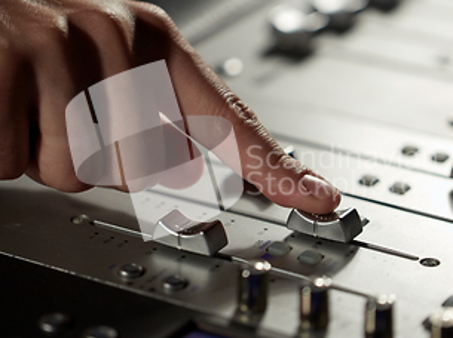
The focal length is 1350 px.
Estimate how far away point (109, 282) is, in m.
0.429
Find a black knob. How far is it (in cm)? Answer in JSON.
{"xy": [444, 335], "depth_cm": 38.7}
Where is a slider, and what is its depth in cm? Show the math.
Pixel: (327, 224)
Edges: (287, 223), (361, 227)
Size in the image = √((361 − 287)² + (227 − 223)²) = 74 px
Physical size ≈ 2.5 cm
Depth = focal length × physical size ÷ size in the image = 1350 × 2.5 ÷ 74 = 45.6 cm
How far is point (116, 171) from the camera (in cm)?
46.5
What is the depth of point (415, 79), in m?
0.583
